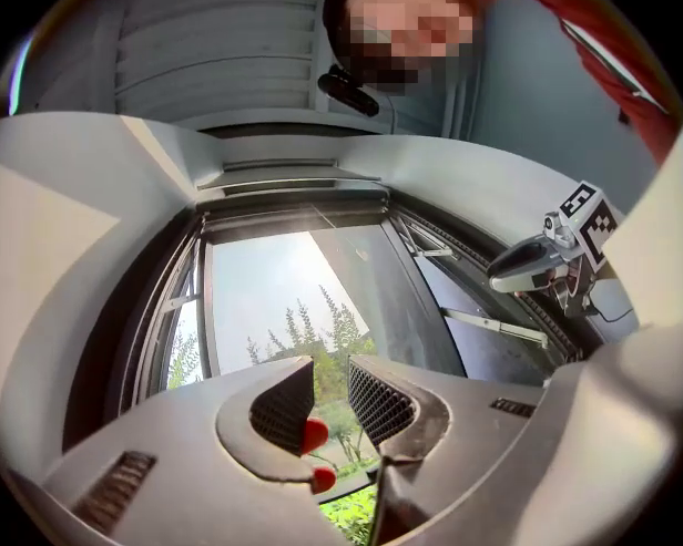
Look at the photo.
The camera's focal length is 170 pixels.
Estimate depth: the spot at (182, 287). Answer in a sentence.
The spot at (182, 287) is at a depth of 11 inches.
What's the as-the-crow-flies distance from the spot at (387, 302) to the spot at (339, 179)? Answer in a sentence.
The estimated distance from the spot at (339, 179) to the spot at (387, 302) is 19 inches.
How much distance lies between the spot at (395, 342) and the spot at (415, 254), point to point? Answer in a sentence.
The vector from the spot at (395, 342) to the spot at (415, 254) has a length of 12 inches.
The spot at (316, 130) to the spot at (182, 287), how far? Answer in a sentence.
The 3D distance between the spot at (316, 130) and the spot at (182, 287) comes to 52 inches.
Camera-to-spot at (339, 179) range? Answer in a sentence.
Along the camera's viewing axis, the spot at (339, 179) is 24 inches out.
